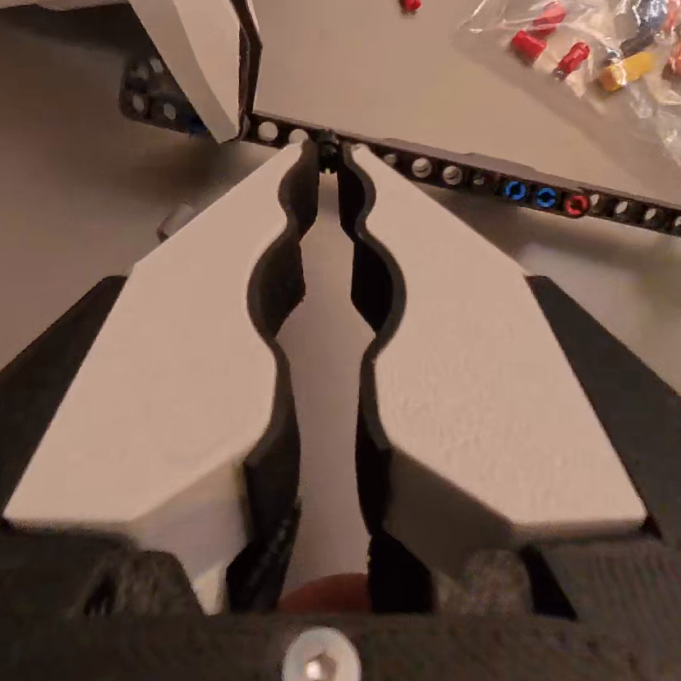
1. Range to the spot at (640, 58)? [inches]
I'd estimate 7.7 in.
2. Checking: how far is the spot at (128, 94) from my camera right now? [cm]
About 15.1 cm from the camera.
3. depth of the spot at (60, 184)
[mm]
168 mm from the camera.
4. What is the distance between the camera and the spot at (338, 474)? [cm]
Roughly 16.9 cm.
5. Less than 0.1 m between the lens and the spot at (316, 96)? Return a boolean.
False
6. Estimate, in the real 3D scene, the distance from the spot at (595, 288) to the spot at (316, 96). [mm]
roughly 96 mm
